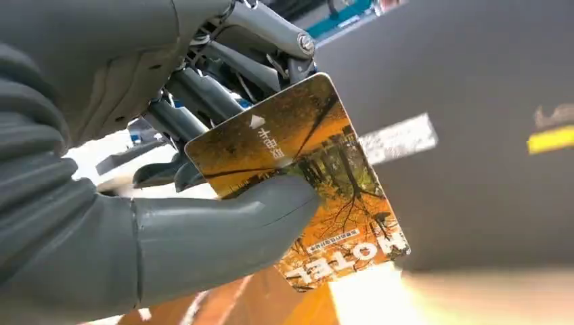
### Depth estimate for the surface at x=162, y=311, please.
It's about 237 millimetres away.

